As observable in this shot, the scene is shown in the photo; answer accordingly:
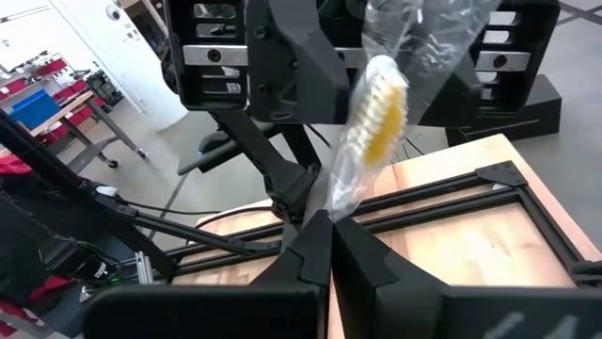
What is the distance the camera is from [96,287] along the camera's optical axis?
77.5 centimetres

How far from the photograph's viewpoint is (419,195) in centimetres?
56.6

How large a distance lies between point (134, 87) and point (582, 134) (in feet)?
14.62

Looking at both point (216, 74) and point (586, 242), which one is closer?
point (216, 74)

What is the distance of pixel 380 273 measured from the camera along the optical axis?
0.205 ft

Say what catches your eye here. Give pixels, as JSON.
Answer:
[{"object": "clear wrapper", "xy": [327, 202]}]

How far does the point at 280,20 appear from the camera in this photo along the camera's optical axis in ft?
0.39

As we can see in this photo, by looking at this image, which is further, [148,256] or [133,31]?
[133,31]

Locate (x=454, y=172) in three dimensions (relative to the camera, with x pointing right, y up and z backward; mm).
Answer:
(294, -5, -580)

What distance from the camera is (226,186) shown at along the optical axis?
253.2 centimetres

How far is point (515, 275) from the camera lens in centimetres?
41.6

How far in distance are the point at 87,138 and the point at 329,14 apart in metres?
4.74

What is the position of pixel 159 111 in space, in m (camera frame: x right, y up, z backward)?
(-1.977, 0.817, -4.212)

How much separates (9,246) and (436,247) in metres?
1.67

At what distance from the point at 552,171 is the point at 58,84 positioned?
5.40 m

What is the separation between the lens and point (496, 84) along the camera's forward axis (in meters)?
0.17

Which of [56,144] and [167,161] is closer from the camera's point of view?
[167,161]

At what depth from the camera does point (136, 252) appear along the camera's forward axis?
656mm
